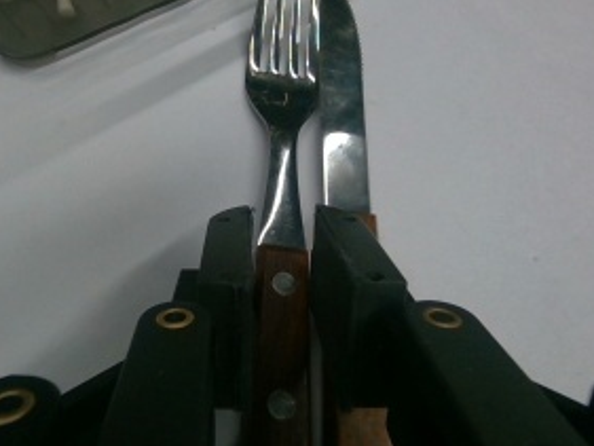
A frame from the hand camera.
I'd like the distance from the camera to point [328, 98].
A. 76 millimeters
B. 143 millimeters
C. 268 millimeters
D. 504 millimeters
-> B. 143 millimeters
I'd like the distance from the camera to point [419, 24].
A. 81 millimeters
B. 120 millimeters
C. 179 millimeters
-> C. 179 millimeters
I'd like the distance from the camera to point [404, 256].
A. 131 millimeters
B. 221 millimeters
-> A. 131 millimeters
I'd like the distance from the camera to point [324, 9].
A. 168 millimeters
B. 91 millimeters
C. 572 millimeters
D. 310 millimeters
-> A. 168 millimeters
